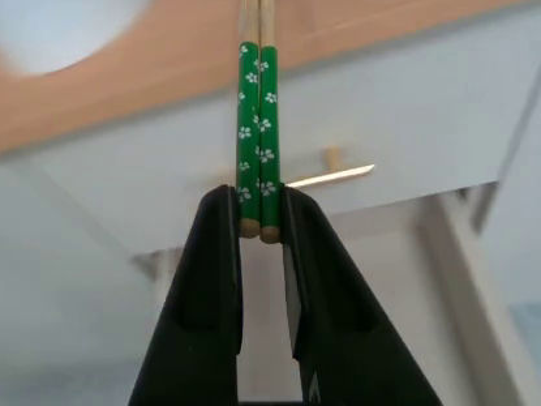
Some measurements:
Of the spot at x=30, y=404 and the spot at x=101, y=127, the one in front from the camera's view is the spot at x=101, y=127.
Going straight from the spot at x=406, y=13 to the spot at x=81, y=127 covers 23 cm.
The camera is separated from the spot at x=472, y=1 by 27 cm.
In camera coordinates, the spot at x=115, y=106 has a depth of 30 cm.
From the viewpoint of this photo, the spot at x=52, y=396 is 101 cm away.
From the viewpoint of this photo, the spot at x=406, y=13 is 27 cm away.
